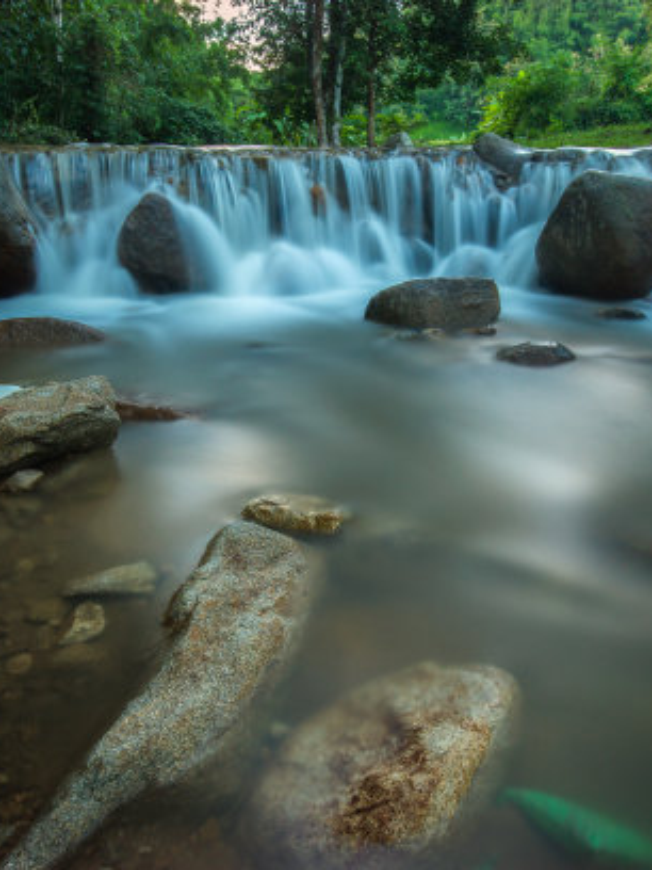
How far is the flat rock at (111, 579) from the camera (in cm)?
218.9
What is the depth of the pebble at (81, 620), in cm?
198.5
